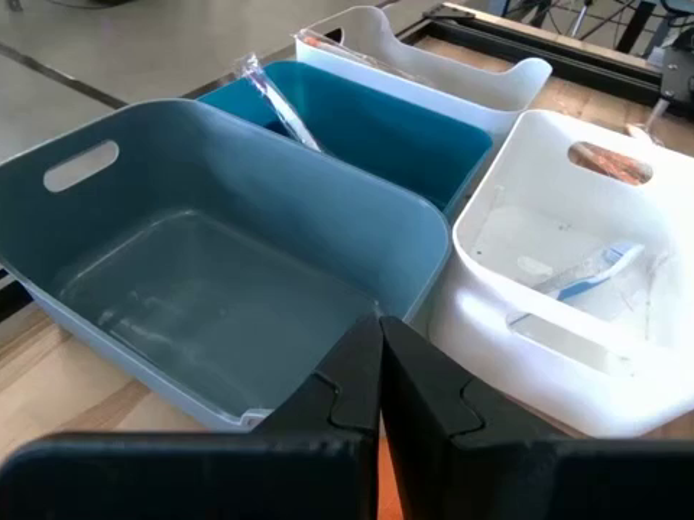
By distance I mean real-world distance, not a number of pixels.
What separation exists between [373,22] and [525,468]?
0.493 m

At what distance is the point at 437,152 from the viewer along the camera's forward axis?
36.3 cm

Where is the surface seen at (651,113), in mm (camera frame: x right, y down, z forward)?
(362, -175, 563)

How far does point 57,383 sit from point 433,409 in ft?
0.768

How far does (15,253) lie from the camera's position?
0.228 m

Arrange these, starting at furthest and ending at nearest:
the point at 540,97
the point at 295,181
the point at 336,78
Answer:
the point at 540,97
the point at 336,78
the point at 295,181

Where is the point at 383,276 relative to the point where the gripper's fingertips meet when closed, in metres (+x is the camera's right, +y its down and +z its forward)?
(0.014, -0.010, 0.170)

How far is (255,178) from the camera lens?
0.292 metres

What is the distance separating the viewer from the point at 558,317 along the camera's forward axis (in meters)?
0.205

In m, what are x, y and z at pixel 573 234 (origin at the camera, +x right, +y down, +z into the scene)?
(0.177, -0.020, 0.370)

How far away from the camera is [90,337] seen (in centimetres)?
21.6

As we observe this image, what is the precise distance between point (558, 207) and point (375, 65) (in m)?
0.190

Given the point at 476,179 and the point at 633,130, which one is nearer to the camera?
the point at 476,179

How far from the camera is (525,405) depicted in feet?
0.847

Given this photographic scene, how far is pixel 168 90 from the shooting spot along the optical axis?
87.92 inches

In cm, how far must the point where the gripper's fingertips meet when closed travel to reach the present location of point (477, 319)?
13.4

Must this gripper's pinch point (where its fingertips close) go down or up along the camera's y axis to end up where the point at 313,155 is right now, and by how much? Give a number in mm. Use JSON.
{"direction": "up", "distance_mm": 79}

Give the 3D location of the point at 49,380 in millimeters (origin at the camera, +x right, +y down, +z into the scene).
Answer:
(-151, 61, 232)

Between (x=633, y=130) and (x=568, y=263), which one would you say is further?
(x=633, y=130)

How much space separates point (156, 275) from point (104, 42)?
2.833 m

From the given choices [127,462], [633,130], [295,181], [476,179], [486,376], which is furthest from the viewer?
[633,130]

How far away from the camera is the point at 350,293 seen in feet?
0.968

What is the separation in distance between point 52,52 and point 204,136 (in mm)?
2736

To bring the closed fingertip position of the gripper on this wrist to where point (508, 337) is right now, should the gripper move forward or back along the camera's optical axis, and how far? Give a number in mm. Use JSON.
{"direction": "forward", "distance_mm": 114}

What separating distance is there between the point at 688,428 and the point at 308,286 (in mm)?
227

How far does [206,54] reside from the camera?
2574 millimetres
